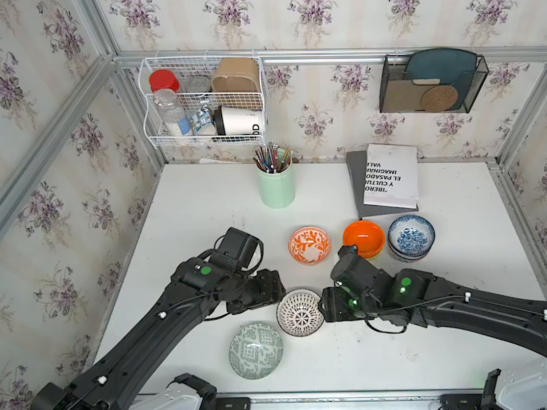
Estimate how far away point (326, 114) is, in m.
1.15
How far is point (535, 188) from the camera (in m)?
1.11
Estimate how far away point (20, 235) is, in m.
0.71
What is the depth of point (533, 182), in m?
1.12
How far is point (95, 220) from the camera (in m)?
0.92
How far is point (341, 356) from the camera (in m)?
0.83
